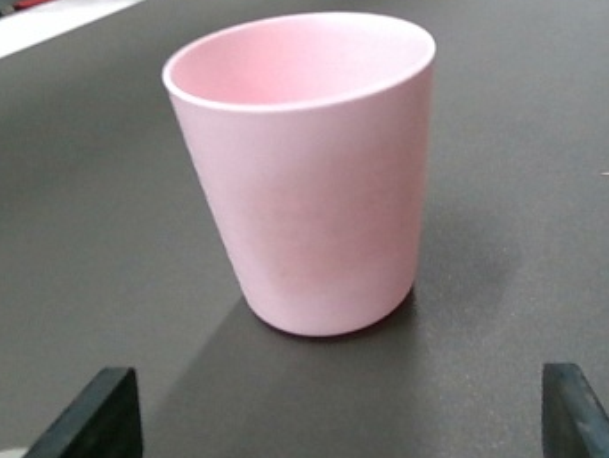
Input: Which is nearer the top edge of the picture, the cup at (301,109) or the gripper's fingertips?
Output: The cup at (301,109).
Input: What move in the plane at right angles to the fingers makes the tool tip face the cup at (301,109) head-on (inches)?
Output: Left by 0.4 inches, up by 2.8 inches.
